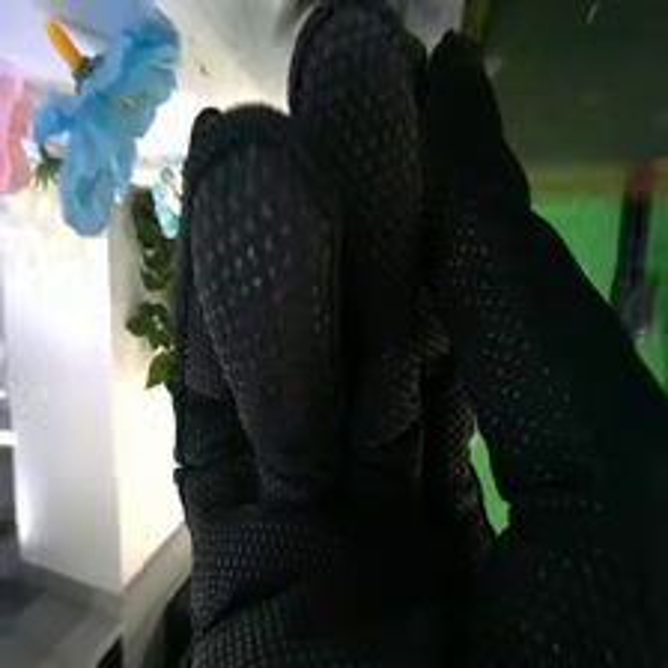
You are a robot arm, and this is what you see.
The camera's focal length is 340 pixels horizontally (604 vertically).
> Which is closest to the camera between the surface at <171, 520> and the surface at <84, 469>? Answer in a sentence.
Between the surface at <84, 469> and the surface at <171, 520>, the nearer to the camera turns out to be the surface at <84, 469>.
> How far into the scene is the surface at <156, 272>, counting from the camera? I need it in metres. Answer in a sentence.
The camera depth at the surface at <156, 272> is 2.85 metres.
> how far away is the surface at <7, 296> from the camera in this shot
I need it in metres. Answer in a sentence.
Relative to the camera, the surface at <7, 296> sits at a depth of 2.82 metres.
